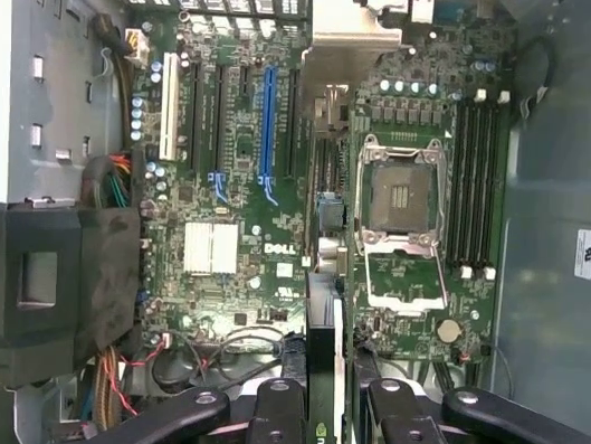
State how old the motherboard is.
The photo can't tell me how old the motherboard is.
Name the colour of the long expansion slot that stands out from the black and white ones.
Blue
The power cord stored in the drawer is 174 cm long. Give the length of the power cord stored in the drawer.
174 cm
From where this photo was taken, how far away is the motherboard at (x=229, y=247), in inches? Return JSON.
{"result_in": 14.6}
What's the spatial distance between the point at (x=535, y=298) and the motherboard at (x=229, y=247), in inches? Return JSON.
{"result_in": 9.5}
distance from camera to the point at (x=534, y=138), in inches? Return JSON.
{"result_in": 13.3}
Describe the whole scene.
The view looks down into an open computer case with a large circuit board inside. Black gripper fingers reach in from the bottom edge, around a card seen edge-on. Cables and a black plastic part are on the left.
